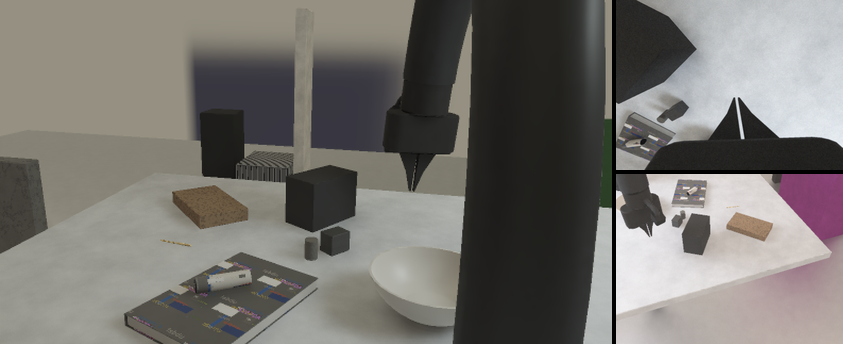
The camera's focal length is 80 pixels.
<question>Depth reading at the book located at (643, 130)? I need it in m. Roughly is fine.</question>
<answer>It's about 0.24 meters away.</answer>
<question>Is it the block located at (676, 111) or the spot at (647, 114) that's farther from the camera?</question>
<answer>Probably the spot at (647, 114).</answer>
<question>Checking: how far is the spot at (622, 158) from my camera right now? I need it in m. Roughly is fine.</question>
<answer>Approximately 0.34 meters.</answer>
<question>What depth does the camera see the spot at (779, 20) at? I need it in m. Roughly is fine.</question>
<answer>The depth is 0.14 meters.</answer>
<question>I want the depth gap: how far behind the box located at (646, 48) is the battery located at (634, 142)? I need it in m. Roughly is fine.</question>
<answer>It's 0.16 meters farther away.</answer>
<question>How far back from the lens is the cap located at (662, 117)? I need it in m. Roughly is fine.</question>
<answer>The cap located at (662, 117) sits about 0.20 meters away.</answer>
<question>depth of the spot at (754, 103)
I need it in m. Roughly is fine.</question>
<answer>The depth is 0.20 meters.</answer>
